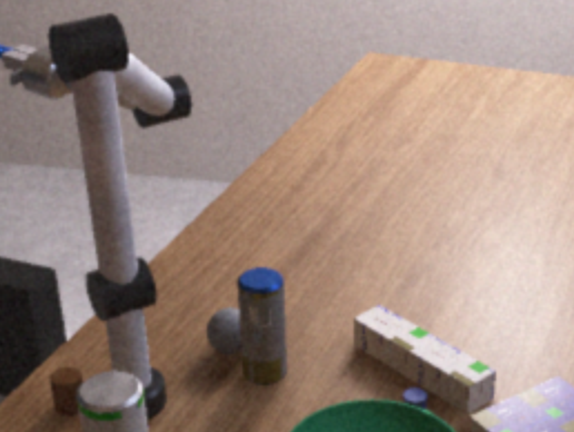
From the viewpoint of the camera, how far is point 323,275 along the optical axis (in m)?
1.513

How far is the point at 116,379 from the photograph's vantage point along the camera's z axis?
3.650 feet

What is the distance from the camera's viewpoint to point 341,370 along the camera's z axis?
1.319 metres

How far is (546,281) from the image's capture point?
1.482m

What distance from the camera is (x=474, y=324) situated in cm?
139.9

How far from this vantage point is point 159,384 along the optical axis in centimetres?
124.8
